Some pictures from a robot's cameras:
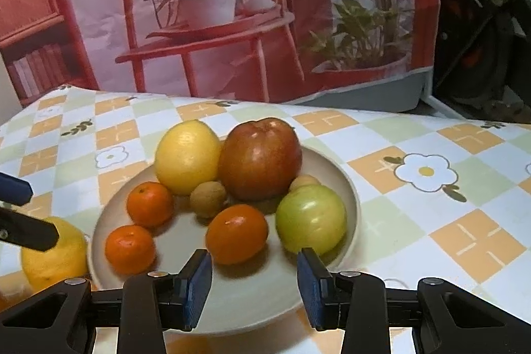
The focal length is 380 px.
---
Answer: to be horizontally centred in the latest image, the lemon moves right.
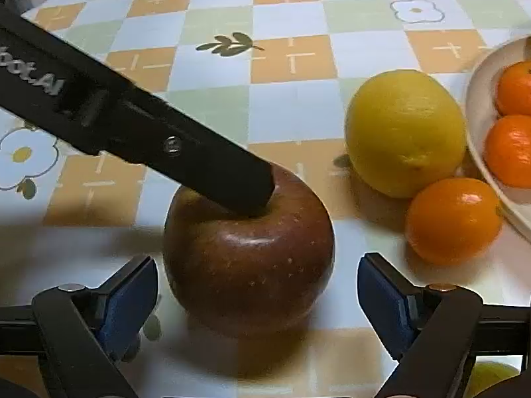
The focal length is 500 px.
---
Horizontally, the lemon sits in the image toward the right.
